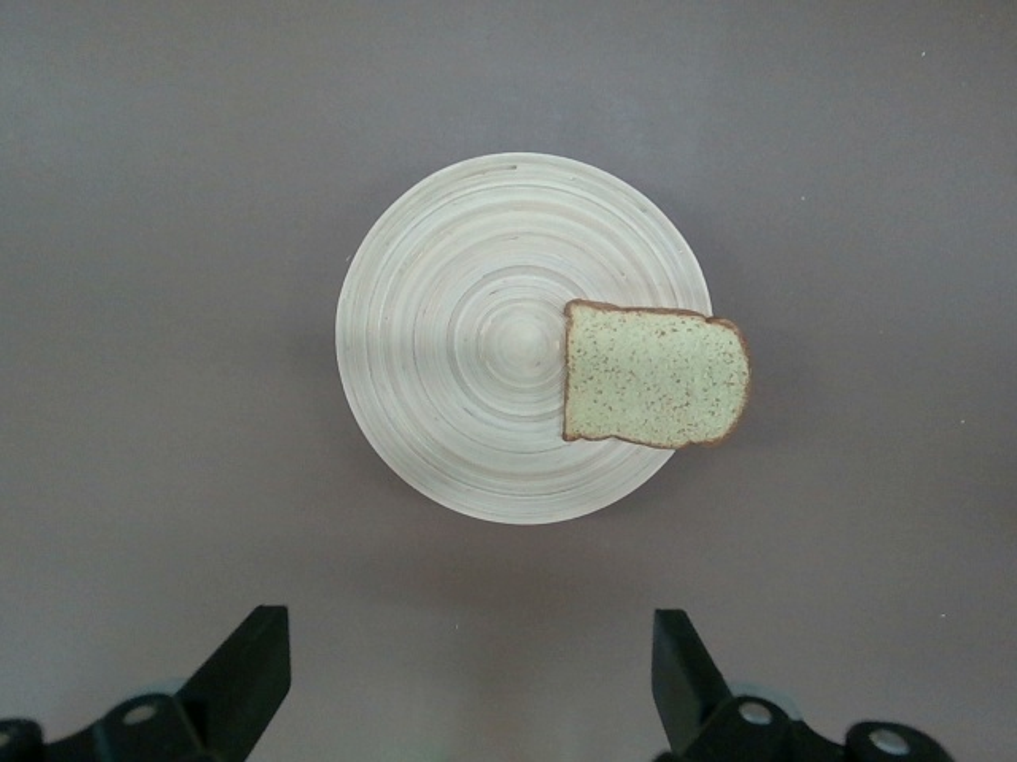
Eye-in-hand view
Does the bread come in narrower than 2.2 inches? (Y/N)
N.
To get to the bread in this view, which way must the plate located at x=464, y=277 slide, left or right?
right
